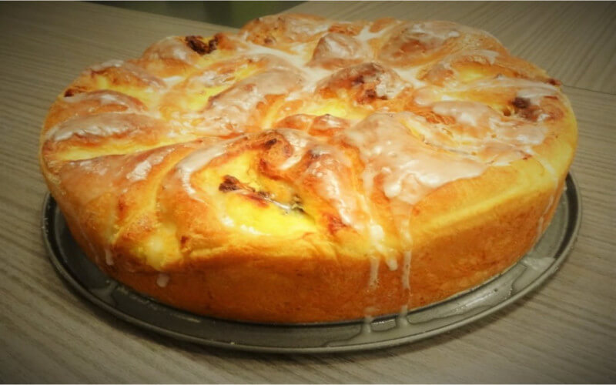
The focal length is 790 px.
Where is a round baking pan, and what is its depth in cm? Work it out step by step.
Location: (312, 332)
Opposite edges: (81, 293), (558, 266)
Size in the image = √((558 - 81)² + (293 - 266)²) = 478 px
Actual size ≈ 24.1 cm
Distance = focal length · actual size / size in the image = 790 · 24.1 / 478 = 39.8 cm
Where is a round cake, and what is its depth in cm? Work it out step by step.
Location: (309, 165)
Opposite edges: (47, 176), (574, 149)
Size in the image = √((574 - 47)² + (176 - 149)²) = 528 px
Actual size ≈ 26.9 cm
Distance = focal length · actual size / size in the image = 790 · 26.9 / 528 = 40.2 cm
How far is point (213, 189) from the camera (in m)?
0.386
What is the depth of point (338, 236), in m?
0.368
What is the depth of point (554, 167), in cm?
40.7
